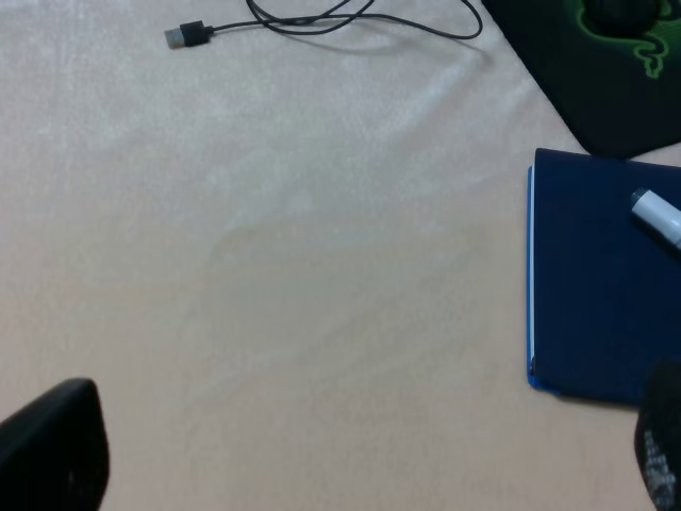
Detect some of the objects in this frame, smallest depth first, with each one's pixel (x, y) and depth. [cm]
- dark blue notebook: [604, 292]; 37.5 cm
- white marker: [647, 205]; 39.9 cm
- black mouse pad: [618, 97]; 47.0 cm
- black USB cable: [195, 33]; 48.9 cm

